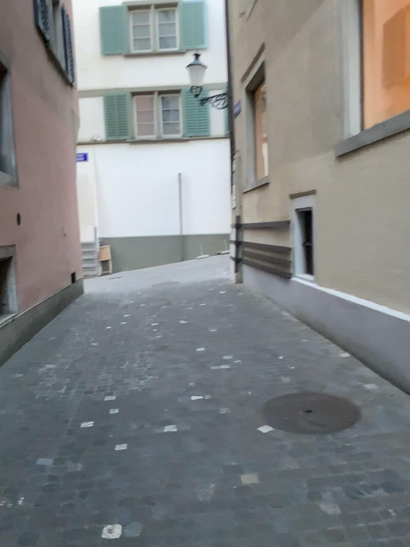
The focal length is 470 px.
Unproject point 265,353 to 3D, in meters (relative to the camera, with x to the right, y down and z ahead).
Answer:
(0.61, 0.82, 4.83)

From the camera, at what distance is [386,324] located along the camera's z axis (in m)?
3.93

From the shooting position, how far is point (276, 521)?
2.23 m

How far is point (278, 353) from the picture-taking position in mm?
4800

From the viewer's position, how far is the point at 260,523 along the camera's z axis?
2227 millimetres

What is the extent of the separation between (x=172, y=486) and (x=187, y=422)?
780 mm

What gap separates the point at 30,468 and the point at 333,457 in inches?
70.2

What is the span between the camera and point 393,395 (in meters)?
3.56

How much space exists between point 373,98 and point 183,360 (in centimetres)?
312

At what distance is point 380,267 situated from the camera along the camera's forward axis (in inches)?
161

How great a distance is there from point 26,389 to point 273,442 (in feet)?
7.42

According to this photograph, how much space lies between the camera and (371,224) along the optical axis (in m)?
4.22

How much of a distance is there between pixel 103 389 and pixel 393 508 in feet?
8.29

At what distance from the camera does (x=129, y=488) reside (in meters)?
2.57

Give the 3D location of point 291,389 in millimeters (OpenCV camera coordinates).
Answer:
(699, 931, 3828)

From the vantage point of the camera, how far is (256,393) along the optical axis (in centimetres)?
378

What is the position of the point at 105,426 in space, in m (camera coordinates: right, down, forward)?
(-0.70, 1.08, 3.34)

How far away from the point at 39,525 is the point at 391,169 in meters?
3.44
